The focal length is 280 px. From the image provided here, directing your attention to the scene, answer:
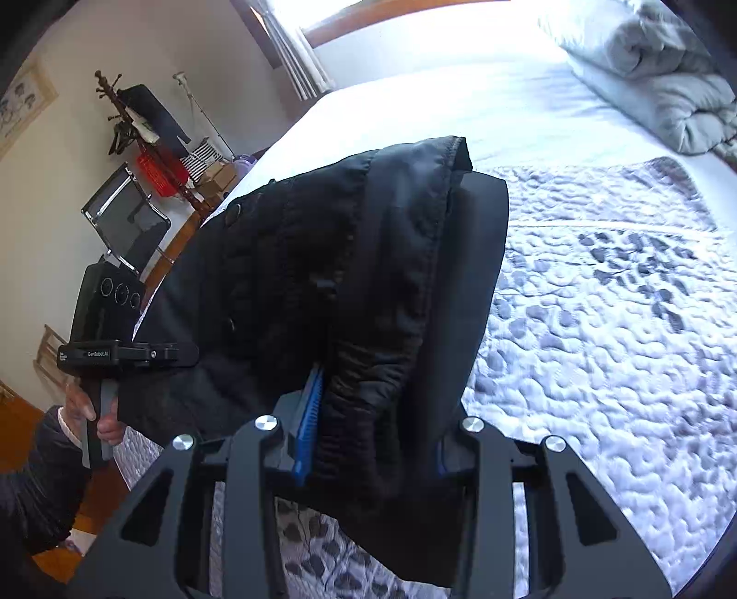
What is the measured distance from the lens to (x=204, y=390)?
0.17m

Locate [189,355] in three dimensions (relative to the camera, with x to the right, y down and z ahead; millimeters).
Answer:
(-145, 42, 191)

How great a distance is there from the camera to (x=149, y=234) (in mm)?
1416

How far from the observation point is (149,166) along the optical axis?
53.49 inches

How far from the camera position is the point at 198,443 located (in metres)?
0.07

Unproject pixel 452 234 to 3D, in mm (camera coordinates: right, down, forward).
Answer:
(29, -24, 94)

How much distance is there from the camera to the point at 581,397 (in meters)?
0.18

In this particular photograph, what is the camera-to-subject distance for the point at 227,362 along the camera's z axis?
17.4 cm

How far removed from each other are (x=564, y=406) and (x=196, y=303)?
1.023 ft

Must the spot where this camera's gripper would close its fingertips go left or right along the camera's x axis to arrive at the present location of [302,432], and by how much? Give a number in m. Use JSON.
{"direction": "left", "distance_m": 0.022}

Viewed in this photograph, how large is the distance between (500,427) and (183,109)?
8.938 feet

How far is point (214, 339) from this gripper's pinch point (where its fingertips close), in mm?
128

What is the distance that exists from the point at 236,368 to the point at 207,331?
4.8 centimetres

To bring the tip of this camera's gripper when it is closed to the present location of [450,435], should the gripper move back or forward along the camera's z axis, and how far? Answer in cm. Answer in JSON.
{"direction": "back", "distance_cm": 5.3}

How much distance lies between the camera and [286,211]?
0.13 metres

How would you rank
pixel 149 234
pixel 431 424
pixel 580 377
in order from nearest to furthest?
1. pixel 431 424
2. pixel 580 377
3. pixel 149 234

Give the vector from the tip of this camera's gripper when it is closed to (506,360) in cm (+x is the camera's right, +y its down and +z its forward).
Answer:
(12.1, 1.5, 10.1)

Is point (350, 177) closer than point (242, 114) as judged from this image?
Yes

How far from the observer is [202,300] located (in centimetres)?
19.9

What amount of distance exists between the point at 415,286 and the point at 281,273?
0.07 meters

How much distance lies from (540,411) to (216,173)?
2.52 metres

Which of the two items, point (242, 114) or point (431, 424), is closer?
point (431, 424)

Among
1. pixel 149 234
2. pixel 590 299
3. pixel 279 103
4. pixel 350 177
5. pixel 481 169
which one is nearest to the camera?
pixel 350 177

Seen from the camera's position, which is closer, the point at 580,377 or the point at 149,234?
the point at 580,377

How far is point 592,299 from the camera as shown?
22.4 centimetres

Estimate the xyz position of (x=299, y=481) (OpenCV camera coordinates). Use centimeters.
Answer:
(-2.1, 5.2, 6.9)

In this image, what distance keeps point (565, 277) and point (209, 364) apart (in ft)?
1.13
